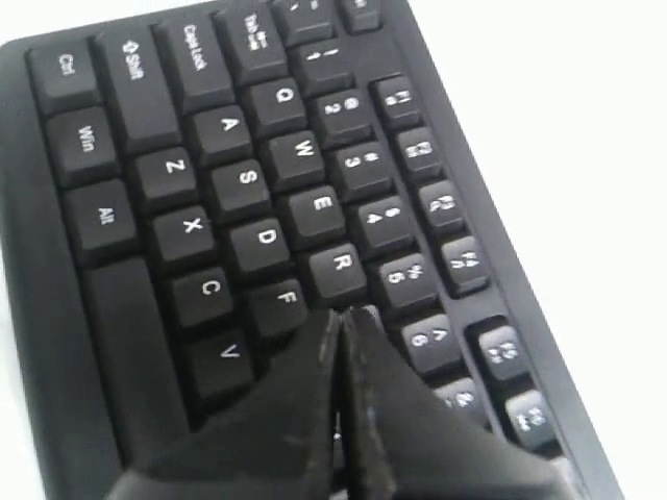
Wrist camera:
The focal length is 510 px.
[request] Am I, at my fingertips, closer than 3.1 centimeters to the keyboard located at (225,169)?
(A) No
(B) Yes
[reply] A
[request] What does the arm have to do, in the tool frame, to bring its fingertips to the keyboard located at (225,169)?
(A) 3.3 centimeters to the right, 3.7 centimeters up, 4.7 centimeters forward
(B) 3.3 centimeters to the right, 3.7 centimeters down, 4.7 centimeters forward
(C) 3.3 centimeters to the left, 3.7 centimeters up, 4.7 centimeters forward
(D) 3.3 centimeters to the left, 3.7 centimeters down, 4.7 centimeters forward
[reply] C
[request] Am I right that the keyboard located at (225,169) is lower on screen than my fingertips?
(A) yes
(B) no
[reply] B
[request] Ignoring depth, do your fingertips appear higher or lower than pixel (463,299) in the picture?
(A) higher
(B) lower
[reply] B
